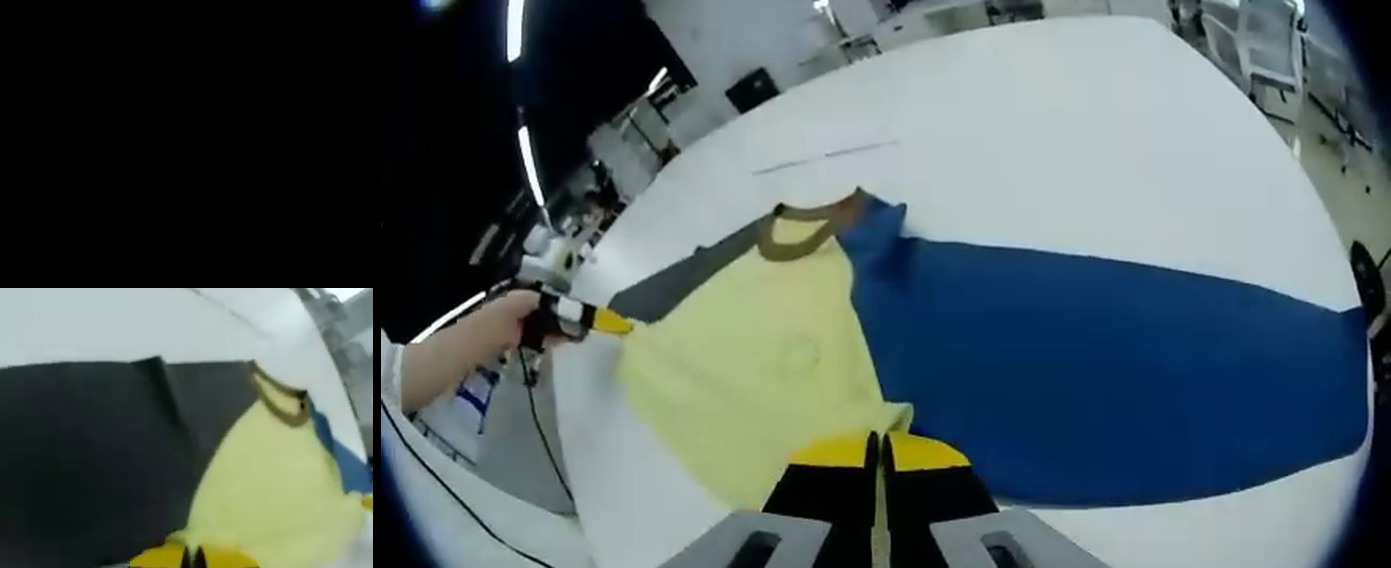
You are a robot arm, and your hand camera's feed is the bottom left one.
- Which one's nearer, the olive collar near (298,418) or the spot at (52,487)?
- the spot at (52,487)
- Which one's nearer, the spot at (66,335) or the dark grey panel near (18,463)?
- the dark grey panel near (18,463)
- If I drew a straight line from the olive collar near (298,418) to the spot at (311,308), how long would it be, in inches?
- about 78.2 inches
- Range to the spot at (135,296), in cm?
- about 21.2 centimetres
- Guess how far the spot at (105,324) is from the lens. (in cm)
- about 17.5 centimetres
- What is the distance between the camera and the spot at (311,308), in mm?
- about 1664 millimetres
